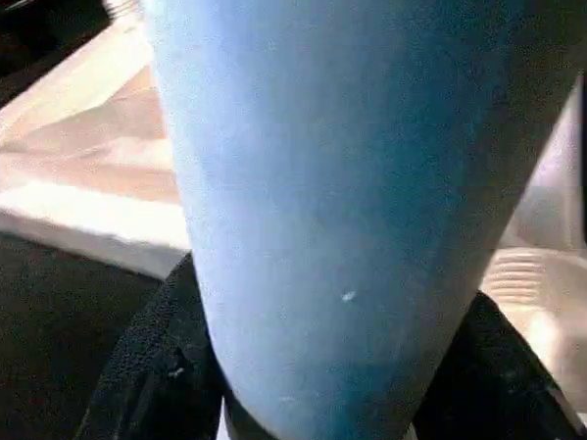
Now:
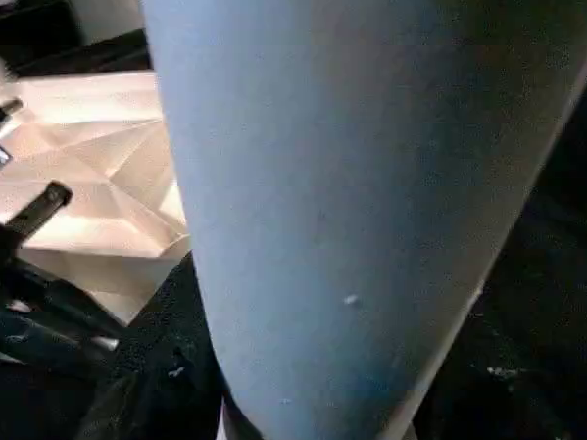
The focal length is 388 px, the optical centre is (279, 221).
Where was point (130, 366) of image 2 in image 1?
on the gripper
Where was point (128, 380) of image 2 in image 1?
on the gripper
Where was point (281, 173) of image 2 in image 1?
moved
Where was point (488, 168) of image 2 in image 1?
on the gripper
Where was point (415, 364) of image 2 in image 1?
on the gripper
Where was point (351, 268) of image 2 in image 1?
moved
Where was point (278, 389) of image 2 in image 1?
moved
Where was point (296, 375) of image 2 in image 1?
moved
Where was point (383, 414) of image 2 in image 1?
on the gripper
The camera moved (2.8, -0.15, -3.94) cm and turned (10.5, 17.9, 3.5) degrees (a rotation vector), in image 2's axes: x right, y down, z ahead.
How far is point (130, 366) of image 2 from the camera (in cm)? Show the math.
Match in image 1: it moves with the camera, so can't triangulate
Estimated depth ~ 6.6 cm
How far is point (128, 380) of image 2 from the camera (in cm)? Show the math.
Match in image 1: it moves with the camera, so can't triangulate
Estimated depth ~ 6.4 cm
